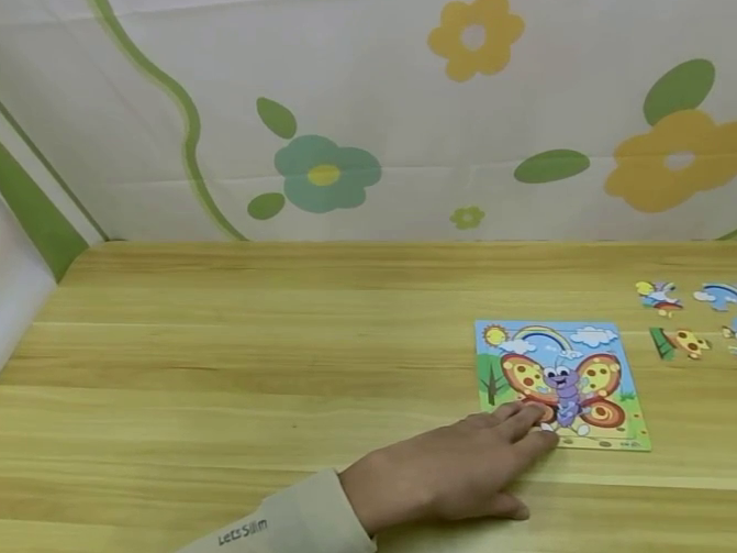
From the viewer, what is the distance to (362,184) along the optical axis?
592mm

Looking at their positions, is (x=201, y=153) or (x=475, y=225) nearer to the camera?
(x=201, y=153)

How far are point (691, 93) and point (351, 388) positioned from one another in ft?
1.483

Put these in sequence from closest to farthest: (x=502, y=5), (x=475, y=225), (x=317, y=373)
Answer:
(x=502, y=5) < (x=317, y=373) < (x=475, y=225)

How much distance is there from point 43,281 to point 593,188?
2.210ft

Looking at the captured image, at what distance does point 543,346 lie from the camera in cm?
54.0

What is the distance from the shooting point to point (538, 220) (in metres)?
0.624

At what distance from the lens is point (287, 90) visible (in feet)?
1.615

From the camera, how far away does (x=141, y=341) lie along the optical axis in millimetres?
587

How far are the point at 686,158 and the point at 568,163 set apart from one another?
11.7 cm

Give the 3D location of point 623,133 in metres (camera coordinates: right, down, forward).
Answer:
(0.258, -0.160, 0.509)

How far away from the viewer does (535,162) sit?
0.551m

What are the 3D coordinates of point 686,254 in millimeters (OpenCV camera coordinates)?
(386, -30, 615)

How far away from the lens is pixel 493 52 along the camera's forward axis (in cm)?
44.7

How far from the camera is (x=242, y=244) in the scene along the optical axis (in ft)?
2.252

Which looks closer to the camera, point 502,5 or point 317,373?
point 502,5

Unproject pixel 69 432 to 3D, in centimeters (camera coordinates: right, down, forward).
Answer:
(-30.0, 17.3, 51.6)

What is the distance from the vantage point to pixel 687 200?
58.0cm

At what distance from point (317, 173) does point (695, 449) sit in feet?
1.562

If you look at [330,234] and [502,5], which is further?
[330,234]

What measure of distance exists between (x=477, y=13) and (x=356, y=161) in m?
0.206

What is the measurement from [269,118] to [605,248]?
434 mm

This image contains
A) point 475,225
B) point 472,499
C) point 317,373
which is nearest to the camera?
point 472,499
